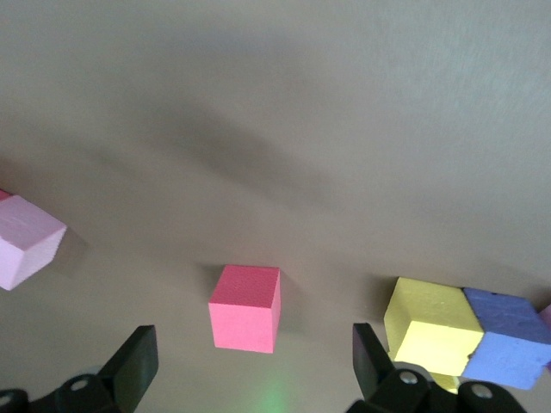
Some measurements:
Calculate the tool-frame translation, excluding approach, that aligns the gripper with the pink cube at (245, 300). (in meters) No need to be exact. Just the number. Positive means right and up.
(-0.02, -0.04)
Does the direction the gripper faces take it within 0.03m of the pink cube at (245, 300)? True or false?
False.
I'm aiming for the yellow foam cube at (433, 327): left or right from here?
right
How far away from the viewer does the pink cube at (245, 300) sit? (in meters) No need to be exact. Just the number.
0.31
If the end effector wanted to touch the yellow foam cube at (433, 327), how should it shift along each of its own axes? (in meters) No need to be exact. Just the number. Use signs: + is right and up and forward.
(0.14, -0.05, 0.11)
